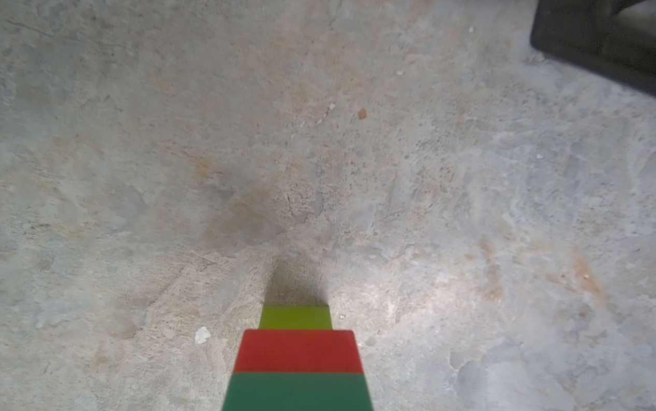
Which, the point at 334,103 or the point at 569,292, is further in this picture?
the point at 569,292

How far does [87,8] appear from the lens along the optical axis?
11.7cm

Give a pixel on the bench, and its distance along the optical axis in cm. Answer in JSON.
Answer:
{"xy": [33, 147], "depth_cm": 12.3}

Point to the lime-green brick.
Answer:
(295, 319)

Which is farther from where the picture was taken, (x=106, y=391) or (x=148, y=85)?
(x=106, y=391)

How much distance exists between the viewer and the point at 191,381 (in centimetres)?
14.7

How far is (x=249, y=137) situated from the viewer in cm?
12.8

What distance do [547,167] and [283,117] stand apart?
97 mm

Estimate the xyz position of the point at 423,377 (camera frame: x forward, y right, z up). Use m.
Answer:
(0.152, 0.043, -0.073)

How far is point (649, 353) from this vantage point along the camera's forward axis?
0.156 meters

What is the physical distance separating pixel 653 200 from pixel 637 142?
0.075 ft

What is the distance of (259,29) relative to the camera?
0.121m

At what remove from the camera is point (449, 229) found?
0.455 feet

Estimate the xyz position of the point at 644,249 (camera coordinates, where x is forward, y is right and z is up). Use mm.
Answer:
(145, 123, -17)

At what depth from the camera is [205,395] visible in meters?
0.149

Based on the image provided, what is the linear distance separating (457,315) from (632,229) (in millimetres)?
71

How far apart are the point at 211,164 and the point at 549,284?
142 mm

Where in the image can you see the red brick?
(297, 352)

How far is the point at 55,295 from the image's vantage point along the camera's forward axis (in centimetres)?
13.5
